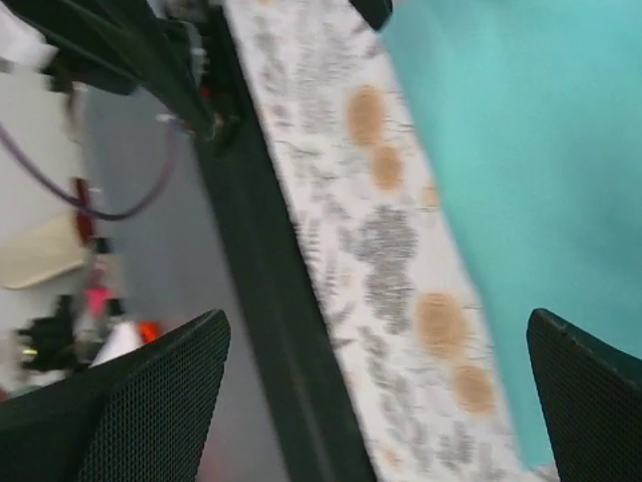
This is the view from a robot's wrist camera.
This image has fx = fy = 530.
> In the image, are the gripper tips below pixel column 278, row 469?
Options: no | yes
no
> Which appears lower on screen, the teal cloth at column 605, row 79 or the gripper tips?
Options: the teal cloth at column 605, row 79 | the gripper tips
the gripper tips
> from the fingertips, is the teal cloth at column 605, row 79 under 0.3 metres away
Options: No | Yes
Yes
